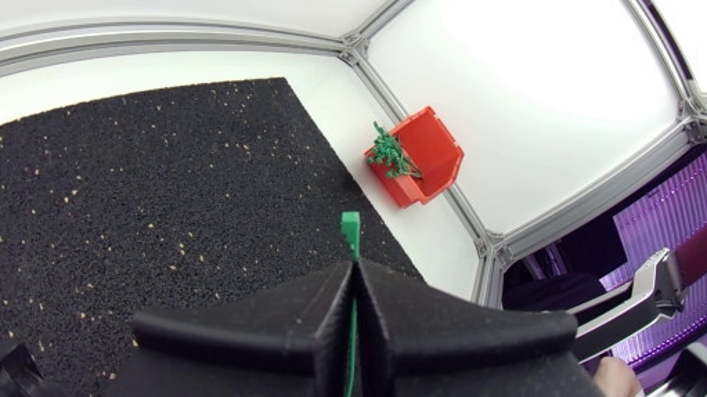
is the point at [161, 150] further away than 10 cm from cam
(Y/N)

Y.

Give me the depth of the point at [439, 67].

About 75.3 cm.

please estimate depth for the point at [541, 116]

About 67.9 cm.

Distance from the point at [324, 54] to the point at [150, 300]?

About 69.0 cm.

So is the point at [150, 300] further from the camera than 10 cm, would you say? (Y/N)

Y.

